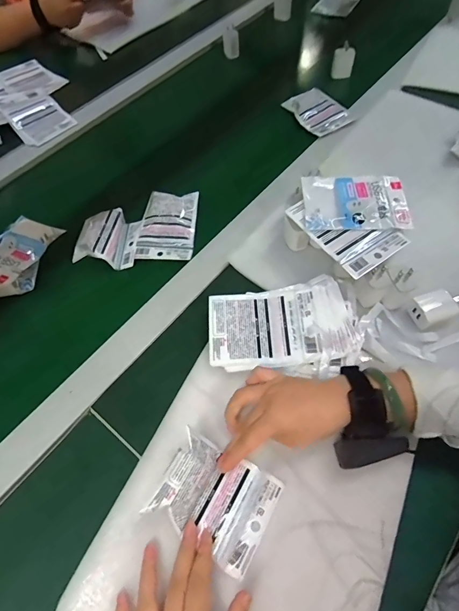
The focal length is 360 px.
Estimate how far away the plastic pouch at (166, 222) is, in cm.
58.2
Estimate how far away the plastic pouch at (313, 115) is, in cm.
71.4
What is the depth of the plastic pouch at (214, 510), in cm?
36.5
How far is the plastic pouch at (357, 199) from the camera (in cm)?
49.7
